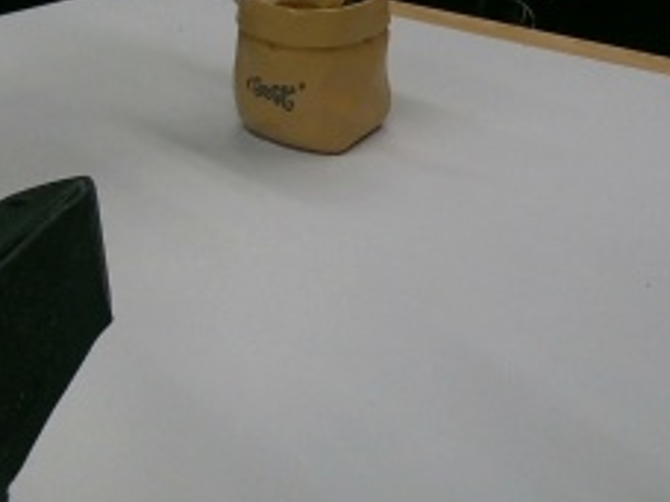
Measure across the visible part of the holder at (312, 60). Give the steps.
Real size ≈ 7.7 cm
Opposite edges: (236, 61), (386, 61)
Size in pixels = 386 − 236 = 150 px
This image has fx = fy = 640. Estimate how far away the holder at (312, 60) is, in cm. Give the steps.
Depth = focal length × real size / size in pixels = 640 × 7.7 / 150 = 32.9 cm
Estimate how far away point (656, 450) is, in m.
0.178
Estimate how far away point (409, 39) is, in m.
0.488
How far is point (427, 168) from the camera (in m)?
0.318
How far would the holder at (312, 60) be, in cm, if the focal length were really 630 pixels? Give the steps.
Depth = focal length × real size / size in pixels = 630 × 7.7 / 150 = 32.3 cm
